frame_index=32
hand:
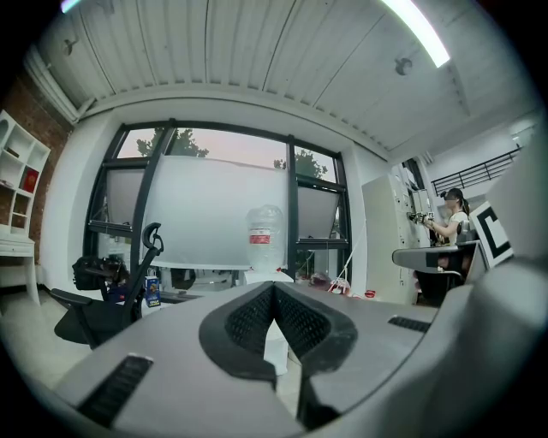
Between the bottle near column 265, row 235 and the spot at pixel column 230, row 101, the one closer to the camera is the bottle near column 265, row 235.
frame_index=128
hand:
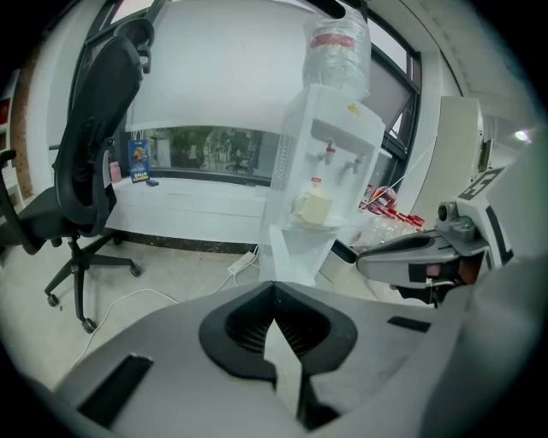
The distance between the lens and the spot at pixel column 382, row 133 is 0.31 m.
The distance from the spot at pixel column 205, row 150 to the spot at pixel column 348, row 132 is 0.91 m.
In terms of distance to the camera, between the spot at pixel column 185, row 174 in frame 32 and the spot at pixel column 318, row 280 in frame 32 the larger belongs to the spot at pixel column 318, row 280 in frame 32.
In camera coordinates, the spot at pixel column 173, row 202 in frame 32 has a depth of 1.18 m.
